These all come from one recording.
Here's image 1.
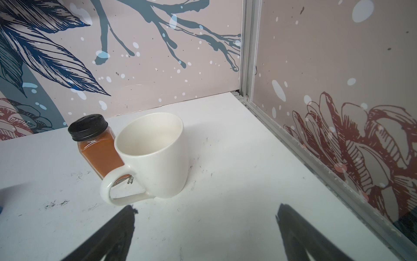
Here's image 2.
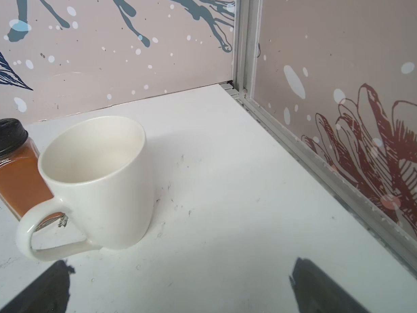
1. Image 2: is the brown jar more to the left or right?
left
